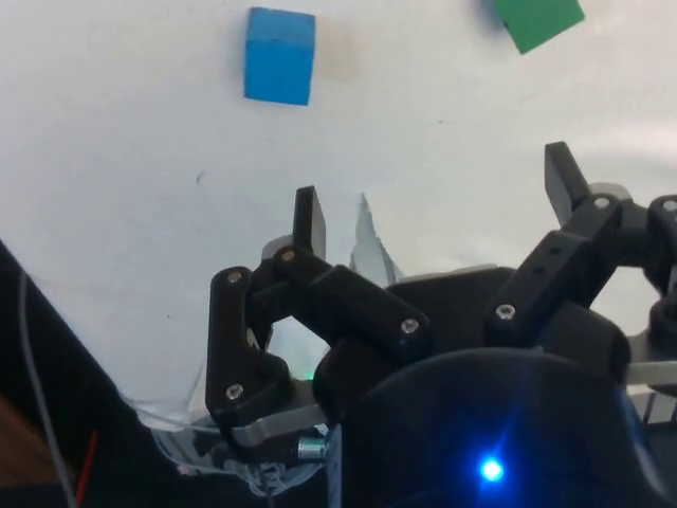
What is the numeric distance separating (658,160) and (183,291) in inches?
19.65

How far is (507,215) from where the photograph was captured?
0.646 metres

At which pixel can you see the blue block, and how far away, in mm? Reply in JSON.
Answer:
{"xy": [279, 55], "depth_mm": 464}

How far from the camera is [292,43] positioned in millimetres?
460

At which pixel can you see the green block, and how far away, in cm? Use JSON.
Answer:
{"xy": [540, 21], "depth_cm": 45.1}

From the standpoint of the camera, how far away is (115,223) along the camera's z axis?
0.642m

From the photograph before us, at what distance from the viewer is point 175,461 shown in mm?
1031

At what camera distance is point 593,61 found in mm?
529

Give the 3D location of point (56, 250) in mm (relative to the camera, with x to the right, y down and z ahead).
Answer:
(-292, -16, 665)

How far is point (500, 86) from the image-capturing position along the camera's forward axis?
1.780 feet

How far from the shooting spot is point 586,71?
1.753 ft

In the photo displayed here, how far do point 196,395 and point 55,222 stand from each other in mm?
315

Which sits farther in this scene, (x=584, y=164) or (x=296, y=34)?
(x=584, y=164)

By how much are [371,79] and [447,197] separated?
0.492 feet

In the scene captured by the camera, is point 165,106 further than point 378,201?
No

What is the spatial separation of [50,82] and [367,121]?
0.863 feet

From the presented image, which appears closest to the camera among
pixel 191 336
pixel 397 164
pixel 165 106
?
pixel 165 106

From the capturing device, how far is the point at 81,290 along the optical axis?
2.330ft

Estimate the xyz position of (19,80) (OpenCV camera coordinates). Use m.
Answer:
(-0.261, -0.150, 0.527)
